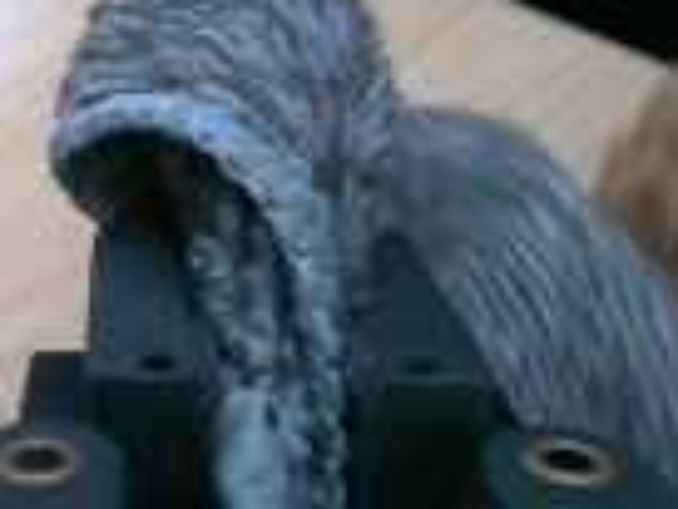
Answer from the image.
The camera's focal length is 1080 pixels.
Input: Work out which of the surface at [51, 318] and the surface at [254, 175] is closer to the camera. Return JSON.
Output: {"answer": "surface at [254, 175]"}
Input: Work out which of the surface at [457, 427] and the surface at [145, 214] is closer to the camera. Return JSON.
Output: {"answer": "surface at [457, 427]"}
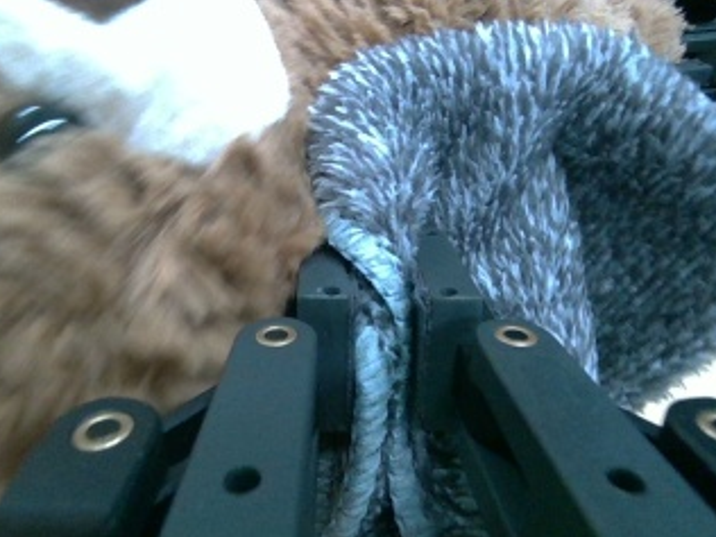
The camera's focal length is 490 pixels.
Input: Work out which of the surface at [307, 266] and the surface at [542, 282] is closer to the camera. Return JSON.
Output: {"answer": "surface at [307, 266]"}
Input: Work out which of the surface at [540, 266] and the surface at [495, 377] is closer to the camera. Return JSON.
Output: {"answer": "surface at [495, 377]"}
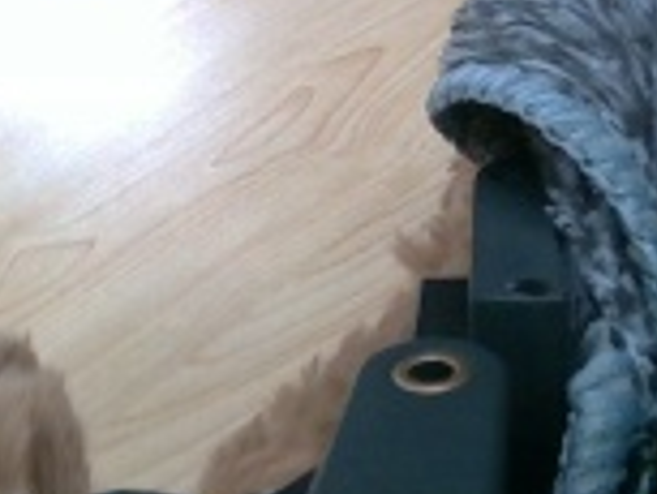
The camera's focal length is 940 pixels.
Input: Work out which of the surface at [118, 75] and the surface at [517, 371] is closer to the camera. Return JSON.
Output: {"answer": "surface at [517, 371]"}
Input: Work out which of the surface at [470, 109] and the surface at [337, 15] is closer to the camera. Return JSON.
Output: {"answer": "surface at [470, 109]"}
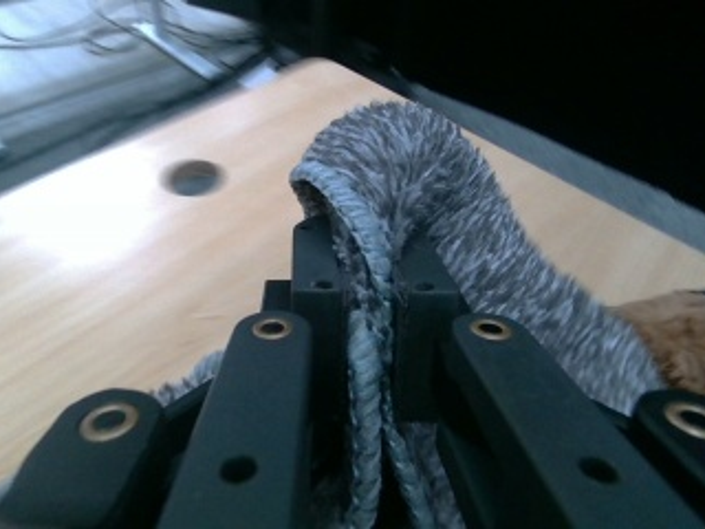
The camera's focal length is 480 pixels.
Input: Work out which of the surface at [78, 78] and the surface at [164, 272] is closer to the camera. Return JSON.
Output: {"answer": "surface at [164, 272]"}
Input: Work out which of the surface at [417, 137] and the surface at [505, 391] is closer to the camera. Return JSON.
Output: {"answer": "surface at [505, 391]"}
